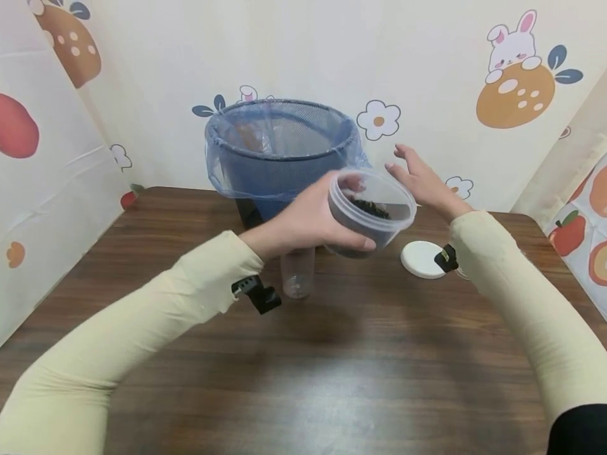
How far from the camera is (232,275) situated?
0.930ft

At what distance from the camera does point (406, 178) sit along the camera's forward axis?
1.318ft

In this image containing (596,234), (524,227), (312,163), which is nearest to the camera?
(312,163)

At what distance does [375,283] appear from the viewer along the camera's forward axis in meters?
0.560

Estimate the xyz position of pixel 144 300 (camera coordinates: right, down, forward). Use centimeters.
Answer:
(-14.0, 7.2, 27.8)

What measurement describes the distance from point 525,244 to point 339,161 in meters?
0.538

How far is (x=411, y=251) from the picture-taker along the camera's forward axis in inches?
23.56

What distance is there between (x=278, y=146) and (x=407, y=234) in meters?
0.358

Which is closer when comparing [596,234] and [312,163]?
[312,163]

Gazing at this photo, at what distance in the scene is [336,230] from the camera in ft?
0.959

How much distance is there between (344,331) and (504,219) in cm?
55.6

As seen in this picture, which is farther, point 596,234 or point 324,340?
point 596,234

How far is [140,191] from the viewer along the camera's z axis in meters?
0.760

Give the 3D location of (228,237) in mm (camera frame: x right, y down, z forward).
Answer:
(-71, 11, 293)

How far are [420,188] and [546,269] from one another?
43.8 cm

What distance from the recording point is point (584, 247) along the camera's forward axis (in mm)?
550

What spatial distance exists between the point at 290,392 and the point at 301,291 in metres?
0.182

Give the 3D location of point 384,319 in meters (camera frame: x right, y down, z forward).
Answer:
(0.139, 0.176, 0.495)

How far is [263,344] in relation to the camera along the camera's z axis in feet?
1.535

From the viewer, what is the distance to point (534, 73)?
1.575ft

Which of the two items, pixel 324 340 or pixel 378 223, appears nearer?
pixel 378 223

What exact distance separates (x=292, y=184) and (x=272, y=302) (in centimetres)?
21.3

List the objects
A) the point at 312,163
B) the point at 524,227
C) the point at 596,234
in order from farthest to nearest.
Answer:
the point at 524,227 → the point at 596,234 → the point at 312,163
